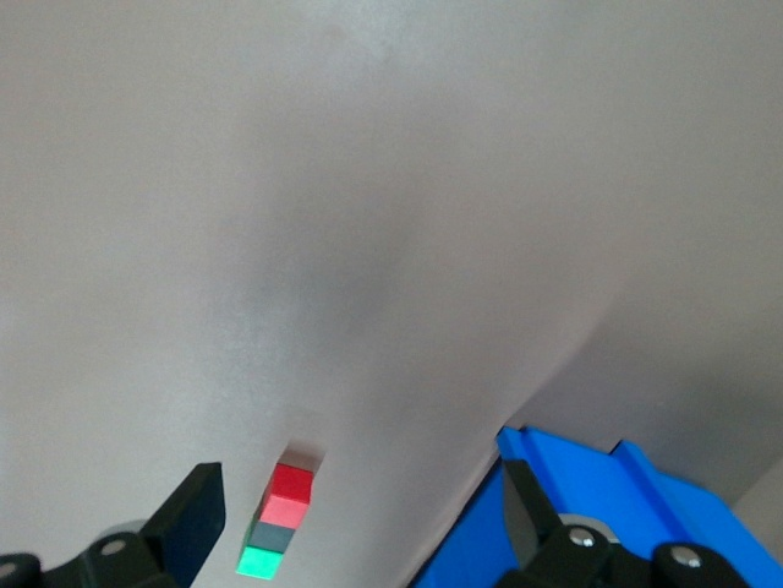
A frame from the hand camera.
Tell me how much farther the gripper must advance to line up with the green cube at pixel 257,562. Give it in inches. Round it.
10 in.
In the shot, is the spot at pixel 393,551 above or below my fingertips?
Below.
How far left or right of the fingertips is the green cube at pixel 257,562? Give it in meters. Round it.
0.11 m to the left.
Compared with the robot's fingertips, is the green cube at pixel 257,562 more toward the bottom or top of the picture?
Bottom.
